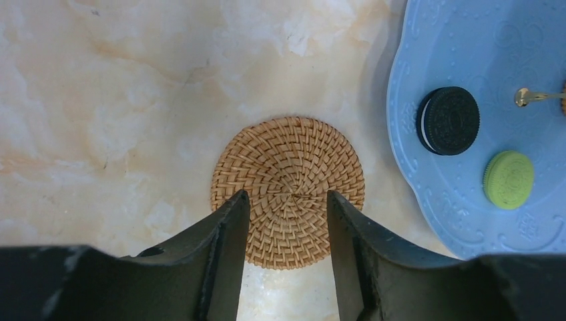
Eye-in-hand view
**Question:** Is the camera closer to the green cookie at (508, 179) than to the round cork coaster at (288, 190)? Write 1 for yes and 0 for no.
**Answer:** 0

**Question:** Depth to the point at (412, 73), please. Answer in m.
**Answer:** That's 0.185 metres.

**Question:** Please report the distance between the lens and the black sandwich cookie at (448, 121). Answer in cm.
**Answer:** 19.0 centimetres or so.

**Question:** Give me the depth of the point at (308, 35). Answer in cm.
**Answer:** Its depth is about 17.4 centimetres.

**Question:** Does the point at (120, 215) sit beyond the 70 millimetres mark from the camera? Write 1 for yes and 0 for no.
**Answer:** 1

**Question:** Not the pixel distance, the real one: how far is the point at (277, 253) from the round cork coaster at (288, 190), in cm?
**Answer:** About 4.1 centimetres apart.

